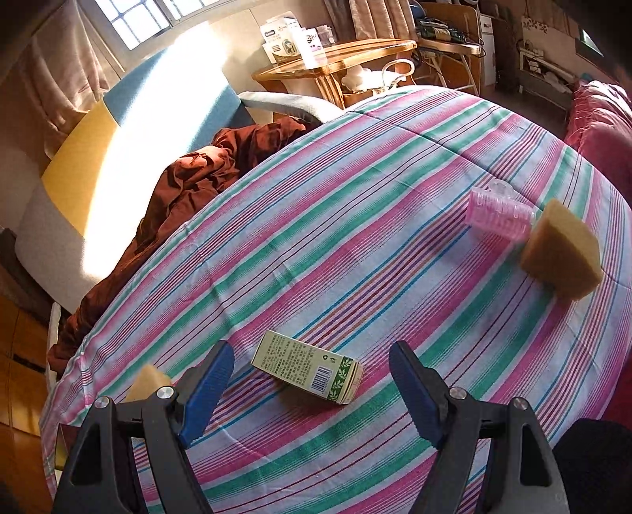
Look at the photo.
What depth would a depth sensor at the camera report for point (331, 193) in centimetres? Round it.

About 26 centimeters.

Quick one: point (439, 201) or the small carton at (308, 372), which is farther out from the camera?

Point (439, 201).

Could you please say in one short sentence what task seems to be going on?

The gripper appears to be reaching to pick up the small carton from the table.

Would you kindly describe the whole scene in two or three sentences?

A gripper with two dark fingers is held over a surface covered by a striped cloth in pink, green, blue and white, with a small carton, a pink translucent container and tan blocks on it. Behind it are a chair with a reddish-brown cloth draped over it and a small wooden table holding various items. Sunlight comes in through a window at the top left.

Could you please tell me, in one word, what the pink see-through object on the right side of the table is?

Cup

